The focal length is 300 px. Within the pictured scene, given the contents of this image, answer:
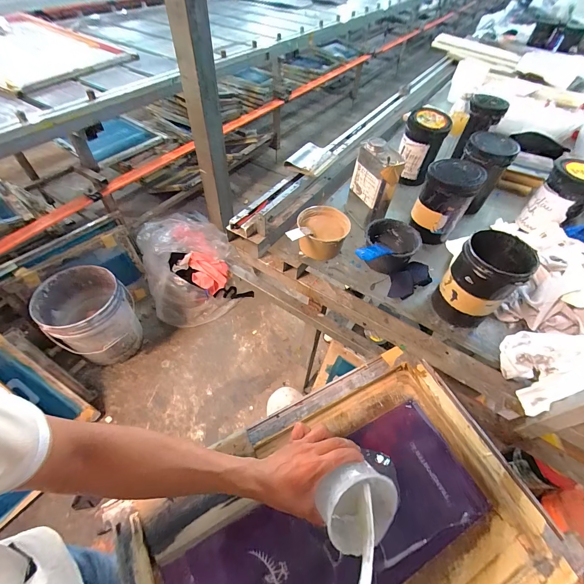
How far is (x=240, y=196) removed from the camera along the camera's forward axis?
2.242 metres

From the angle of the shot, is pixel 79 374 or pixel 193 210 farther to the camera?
pixel 193 210

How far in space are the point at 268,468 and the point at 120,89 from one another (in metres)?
1.119

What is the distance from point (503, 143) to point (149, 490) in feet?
3.111

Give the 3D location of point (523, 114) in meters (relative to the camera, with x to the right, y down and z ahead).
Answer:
(0.808, -0.617, 1.045)

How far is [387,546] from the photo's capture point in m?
0.488

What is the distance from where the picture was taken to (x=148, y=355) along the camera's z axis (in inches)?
54.93

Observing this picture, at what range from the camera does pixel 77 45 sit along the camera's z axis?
39.11 inches

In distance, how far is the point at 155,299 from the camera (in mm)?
1511

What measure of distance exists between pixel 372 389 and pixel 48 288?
117.4 cm

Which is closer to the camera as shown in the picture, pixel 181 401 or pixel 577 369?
pixel 577 369

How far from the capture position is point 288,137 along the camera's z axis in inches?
102.24

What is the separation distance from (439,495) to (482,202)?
719 mm

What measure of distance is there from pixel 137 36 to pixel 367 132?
0.877 metres

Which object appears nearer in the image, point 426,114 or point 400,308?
point 400,308

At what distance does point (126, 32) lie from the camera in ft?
3.402

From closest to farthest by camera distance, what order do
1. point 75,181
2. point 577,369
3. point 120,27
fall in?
point 577,369 → point 120,27 → point 75,181

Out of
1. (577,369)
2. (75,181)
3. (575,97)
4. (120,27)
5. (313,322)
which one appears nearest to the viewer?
(577,369)

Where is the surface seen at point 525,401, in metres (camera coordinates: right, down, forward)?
(0.410, 0.192, 0.527)

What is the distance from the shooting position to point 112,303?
3.618ft

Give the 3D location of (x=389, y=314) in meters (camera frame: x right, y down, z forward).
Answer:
(0.211, 0.048, 0.647)

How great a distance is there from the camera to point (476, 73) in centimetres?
122.5

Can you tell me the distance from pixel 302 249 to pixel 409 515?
0.533 m
